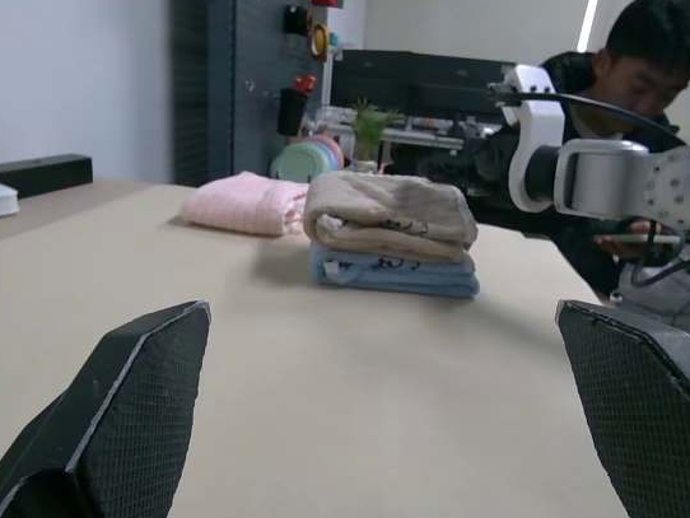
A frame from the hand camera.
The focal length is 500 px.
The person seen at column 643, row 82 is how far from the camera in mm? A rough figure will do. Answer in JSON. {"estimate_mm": 852}
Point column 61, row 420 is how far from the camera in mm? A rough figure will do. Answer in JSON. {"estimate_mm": 60}
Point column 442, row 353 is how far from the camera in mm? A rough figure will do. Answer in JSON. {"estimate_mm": 354}
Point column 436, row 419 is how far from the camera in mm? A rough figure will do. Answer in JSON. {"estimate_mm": 278}
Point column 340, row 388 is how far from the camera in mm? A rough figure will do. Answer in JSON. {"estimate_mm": 297}
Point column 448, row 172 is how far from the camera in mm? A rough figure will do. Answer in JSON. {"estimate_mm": 502}
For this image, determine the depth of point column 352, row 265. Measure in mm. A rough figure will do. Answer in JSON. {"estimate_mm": 457}
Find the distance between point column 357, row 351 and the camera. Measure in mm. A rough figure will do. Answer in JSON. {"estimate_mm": 343}
